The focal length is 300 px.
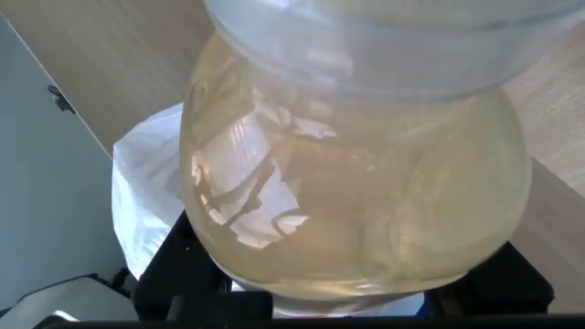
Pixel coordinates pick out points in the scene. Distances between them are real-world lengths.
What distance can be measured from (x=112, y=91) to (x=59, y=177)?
822 millimetres

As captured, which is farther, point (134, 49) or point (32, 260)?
point (32, 260)

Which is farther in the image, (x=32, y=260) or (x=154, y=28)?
(x=32, y=260)

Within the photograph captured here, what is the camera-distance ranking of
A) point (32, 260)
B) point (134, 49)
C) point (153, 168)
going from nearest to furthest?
point (153, 168)
point (134, 49)
point (32, 260)

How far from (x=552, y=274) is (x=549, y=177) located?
13.2 cm

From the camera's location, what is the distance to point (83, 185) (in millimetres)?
994

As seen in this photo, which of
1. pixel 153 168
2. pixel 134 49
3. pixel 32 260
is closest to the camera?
pixel 153 168

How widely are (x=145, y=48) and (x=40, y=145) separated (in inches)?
35.55

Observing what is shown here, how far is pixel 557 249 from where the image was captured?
1.243 feet

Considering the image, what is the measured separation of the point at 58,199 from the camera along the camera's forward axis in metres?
0.965

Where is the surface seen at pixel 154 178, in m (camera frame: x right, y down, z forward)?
(-0.140, 0.018, 0.308)

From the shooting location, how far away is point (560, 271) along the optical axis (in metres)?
0.366

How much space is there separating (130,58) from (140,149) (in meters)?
0.193

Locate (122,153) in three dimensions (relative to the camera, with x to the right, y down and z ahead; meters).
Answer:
(-0.168, -0.008, 0.299)

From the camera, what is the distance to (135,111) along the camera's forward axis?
38.7 cm

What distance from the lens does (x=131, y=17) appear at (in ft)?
1.496

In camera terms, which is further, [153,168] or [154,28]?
[154,28]

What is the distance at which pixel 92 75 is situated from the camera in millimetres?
402

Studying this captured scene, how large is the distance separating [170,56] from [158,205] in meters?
0.256

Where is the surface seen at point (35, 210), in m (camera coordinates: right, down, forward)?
(-0.813, 0.159, 0.941)

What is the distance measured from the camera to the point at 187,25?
0.464m

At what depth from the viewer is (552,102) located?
1.174 ft

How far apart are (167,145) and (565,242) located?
0.517 metres
